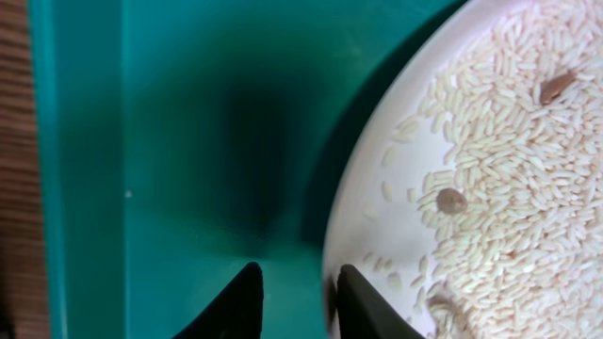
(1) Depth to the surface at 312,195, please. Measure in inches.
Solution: around 4.1 in
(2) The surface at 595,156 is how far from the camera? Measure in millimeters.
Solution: around 92 mm
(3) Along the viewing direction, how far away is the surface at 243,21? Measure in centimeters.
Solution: around 9.1 cm
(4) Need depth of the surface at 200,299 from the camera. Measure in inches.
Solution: around 4.5 in
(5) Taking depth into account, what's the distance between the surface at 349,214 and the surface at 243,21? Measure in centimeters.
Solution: around 6.7 cm
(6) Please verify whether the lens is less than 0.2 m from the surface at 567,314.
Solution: yes
